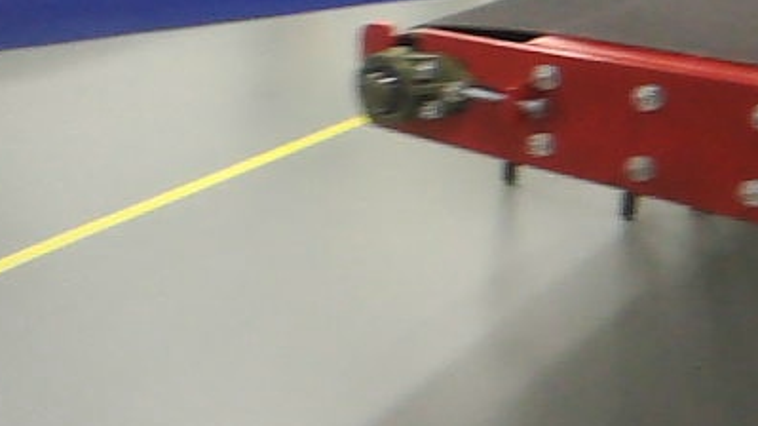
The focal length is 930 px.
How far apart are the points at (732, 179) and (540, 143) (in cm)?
16.0
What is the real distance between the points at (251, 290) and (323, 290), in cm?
15.6
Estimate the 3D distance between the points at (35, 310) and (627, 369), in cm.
115.9
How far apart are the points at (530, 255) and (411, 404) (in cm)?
56.7
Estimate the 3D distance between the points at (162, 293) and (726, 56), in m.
1.467
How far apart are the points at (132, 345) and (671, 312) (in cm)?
103.9
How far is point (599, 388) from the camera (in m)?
1.611
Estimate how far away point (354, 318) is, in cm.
188.1
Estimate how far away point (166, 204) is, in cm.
236.5
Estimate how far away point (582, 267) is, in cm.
199.4
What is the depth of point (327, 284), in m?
1.934
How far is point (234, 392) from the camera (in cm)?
162.2
